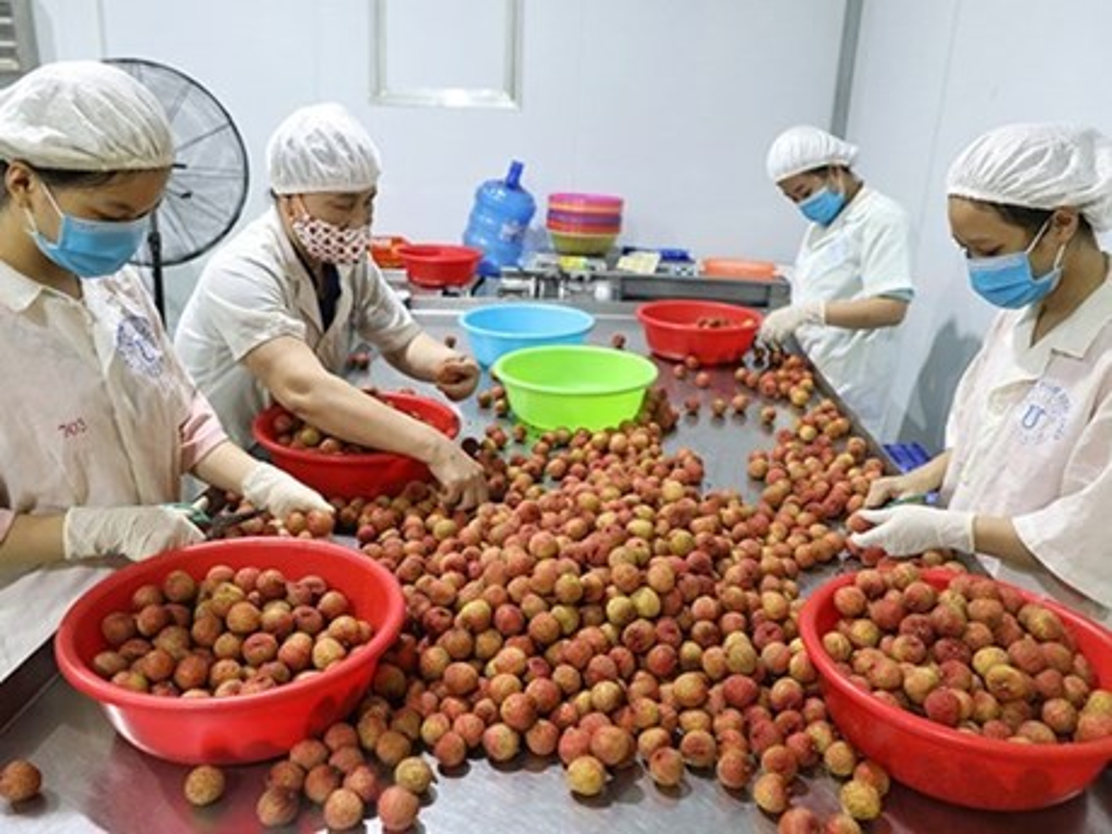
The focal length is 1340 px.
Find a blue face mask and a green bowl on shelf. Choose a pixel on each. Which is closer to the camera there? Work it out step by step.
Blue face mask: at (90, 242), depth ≈ 170.0 cm
Green bowl on shelf: at (574, 385), depth ≈ 267.2 cm
Compare the depths: 170.0 < 267.2
Closer: blue face mask
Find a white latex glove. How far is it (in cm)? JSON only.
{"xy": [126, 530], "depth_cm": 168.2}
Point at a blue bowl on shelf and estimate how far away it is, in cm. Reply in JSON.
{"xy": [523, 327], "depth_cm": 300.2}
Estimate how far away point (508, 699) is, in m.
1.51
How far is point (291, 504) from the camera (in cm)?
191.7
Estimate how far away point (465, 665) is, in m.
1.55
